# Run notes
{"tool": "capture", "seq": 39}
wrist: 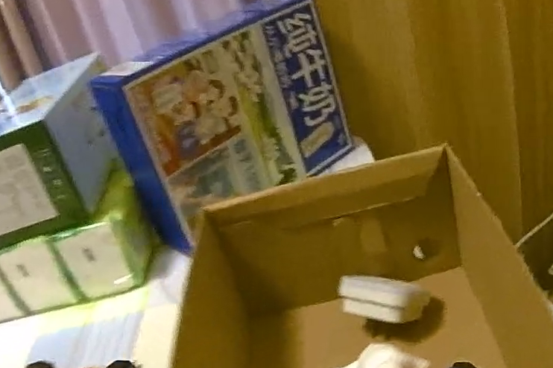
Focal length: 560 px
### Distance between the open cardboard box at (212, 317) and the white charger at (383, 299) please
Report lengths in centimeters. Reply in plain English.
The open cardboard box at (212, 317) and the white charger at (383, 299) are 13.4 cm apart.

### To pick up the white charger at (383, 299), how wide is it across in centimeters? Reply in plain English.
The width of the white charger at (383, 299) is 3.6 cm.

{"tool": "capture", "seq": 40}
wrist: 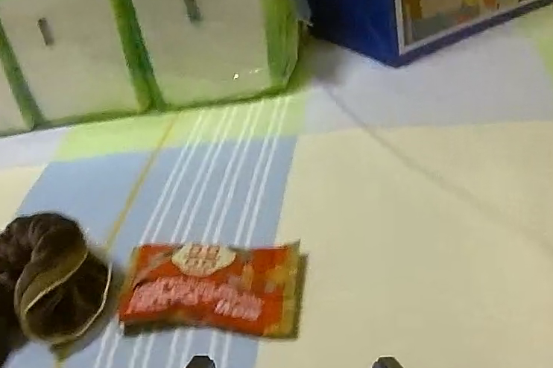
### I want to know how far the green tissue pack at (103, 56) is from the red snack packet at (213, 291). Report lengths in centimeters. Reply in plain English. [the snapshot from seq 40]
Measured point to point, the green tissue pack at (103, 56) and the red snack packet at (213, 291) are 18.1 cm apart.

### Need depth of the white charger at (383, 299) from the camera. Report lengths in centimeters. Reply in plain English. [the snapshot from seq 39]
The estimated depth of the white charger at (383, 299) from the camera is 43.4 cm.

